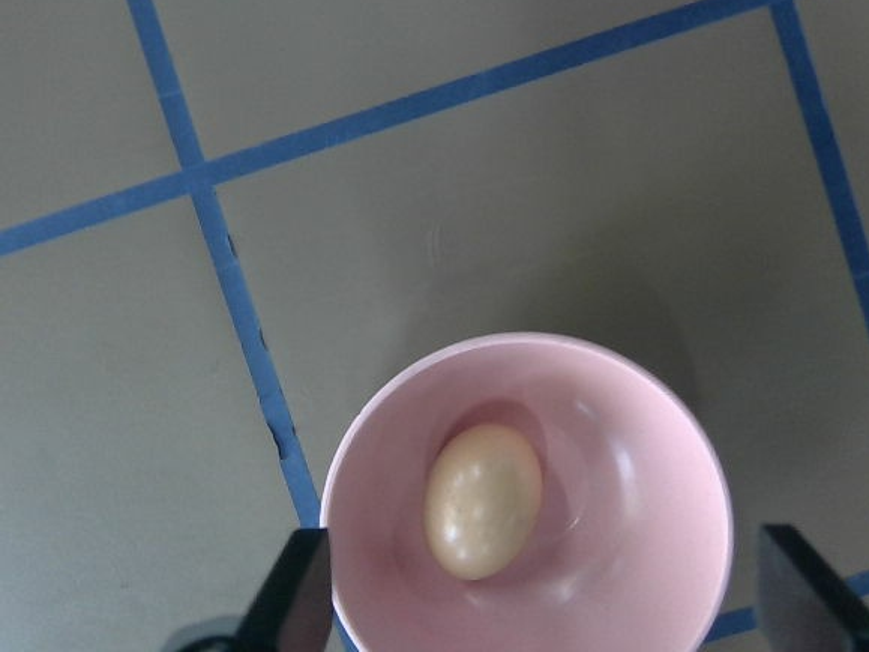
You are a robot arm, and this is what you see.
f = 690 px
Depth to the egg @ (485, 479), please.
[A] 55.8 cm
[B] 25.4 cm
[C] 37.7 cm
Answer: B
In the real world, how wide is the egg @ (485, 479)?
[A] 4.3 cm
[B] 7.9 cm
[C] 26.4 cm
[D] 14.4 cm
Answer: A
